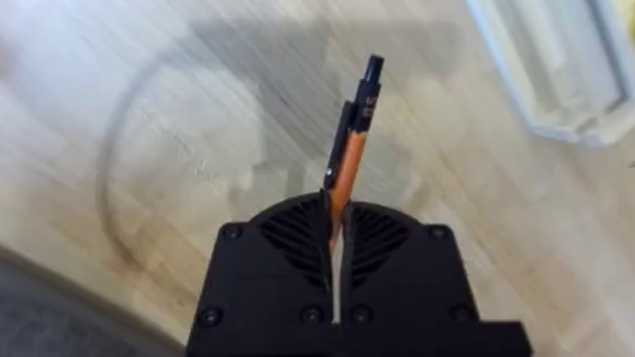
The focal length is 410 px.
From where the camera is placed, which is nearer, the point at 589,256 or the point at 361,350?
the point at 361,350

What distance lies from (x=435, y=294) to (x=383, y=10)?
0.570 feet

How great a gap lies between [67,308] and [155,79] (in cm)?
13.7

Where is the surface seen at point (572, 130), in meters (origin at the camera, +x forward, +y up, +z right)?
(0.235, 0.028, 0.149)

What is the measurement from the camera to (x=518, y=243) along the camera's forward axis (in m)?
0.304

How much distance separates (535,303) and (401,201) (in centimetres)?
15.6

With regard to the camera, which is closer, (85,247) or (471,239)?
(85,247)

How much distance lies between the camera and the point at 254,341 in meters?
0.107

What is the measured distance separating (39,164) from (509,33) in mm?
282

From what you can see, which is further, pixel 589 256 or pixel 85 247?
pixel 589 256

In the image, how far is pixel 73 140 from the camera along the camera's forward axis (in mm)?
230

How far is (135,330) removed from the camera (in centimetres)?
25.9

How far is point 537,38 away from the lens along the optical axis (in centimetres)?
24.6

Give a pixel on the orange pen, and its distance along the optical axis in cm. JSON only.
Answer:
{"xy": [349, 148], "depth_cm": 18.5}

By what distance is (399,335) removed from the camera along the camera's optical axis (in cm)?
10.4

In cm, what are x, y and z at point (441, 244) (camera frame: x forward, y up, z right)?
(14.1, -2.3, 4.3)

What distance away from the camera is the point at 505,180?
28.5 cm

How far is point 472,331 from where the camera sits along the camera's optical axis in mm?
104
